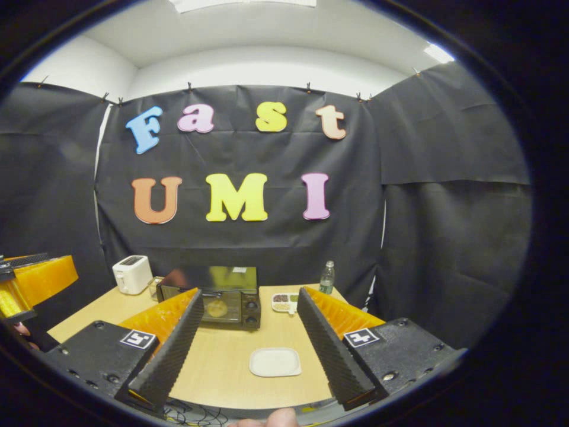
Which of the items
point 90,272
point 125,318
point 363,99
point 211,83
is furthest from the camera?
point 363,99

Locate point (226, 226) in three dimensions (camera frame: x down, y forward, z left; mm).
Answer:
(86, 1032, 324)

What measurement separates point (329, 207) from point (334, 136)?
21.11 inches

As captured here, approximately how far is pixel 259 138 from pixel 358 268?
1.10 meters

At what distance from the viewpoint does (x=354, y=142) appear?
44.42 inches

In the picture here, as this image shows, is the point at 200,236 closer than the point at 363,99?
Yes

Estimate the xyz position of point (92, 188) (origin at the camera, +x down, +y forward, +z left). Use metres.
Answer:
(-0.170, 0.601, 1.003)

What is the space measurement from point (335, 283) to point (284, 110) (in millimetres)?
1282

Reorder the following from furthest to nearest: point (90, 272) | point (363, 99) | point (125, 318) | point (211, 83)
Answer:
point (363, 99) > point (211, 83) > point (90, 272) > point (125, 318)

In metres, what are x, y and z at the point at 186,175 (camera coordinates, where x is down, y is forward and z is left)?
(-0.255, 0.958, 0.550)

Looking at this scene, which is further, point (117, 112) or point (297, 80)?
point (297, 80)

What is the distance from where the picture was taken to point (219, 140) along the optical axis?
997mm

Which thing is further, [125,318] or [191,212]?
[191,212]

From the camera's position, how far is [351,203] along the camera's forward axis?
3.706ft

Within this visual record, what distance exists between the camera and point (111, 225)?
0.71 meters

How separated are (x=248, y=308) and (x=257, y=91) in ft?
4.49

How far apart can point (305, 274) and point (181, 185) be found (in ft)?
3.08

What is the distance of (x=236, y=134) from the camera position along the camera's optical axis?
1025 mm

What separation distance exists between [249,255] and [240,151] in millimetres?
686

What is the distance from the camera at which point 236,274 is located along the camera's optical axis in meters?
0.63

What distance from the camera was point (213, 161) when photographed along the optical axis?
1004mm

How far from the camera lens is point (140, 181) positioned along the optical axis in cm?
81.1

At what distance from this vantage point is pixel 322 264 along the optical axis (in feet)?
3.59
